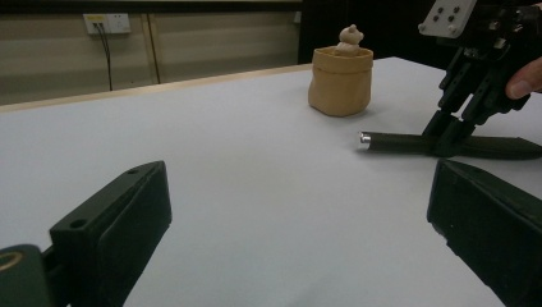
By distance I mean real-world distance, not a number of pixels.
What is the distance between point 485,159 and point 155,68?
4.769 feet

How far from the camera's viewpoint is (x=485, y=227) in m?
0.070

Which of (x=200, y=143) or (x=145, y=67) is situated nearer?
(x=200, y=143)

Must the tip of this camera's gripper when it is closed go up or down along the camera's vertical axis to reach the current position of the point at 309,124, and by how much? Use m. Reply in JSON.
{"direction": "up", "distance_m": 0.044}

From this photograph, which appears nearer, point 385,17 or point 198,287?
point 198,287

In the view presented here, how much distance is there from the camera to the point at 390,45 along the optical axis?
40.63 inches

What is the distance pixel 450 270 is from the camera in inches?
6.87

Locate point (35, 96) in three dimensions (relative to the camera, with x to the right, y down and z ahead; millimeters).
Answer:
(-1018, -248, 1185)

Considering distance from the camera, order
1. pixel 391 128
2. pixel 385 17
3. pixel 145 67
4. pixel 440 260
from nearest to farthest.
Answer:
pixel 440 260
pixel 391 128
pixel 385 17
pixel 145 67

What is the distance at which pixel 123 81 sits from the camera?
1.349 metres

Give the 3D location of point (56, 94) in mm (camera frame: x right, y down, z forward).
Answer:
(-953, -267, 1223)

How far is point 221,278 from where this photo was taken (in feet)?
0.538

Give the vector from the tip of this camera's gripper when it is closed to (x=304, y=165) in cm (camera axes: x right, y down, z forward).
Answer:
(2.3, 0.4, 15.4)

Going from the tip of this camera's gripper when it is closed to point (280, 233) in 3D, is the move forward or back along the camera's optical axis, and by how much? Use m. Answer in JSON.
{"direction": "forward", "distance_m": 0.082}

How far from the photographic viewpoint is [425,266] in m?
0.176

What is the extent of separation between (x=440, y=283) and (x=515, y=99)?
0.183 m

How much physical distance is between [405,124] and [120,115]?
0.359 meters

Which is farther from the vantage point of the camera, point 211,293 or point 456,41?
point 456,41

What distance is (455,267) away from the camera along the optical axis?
176 millimetres

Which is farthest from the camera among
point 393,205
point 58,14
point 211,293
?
point 58,14

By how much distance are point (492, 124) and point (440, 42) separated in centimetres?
19.3

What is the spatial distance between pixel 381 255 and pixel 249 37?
1596mm

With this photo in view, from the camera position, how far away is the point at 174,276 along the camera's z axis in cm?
16.4

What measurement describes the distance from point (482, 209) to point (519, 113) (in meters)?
0.460

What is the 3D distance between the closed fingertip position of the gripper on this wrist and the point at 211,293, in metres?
0.093

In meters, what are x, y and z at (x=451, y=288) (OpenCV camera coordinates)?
(0.108, 0.080, 0.164)

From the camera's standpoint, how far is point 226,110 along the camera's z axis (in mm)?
366
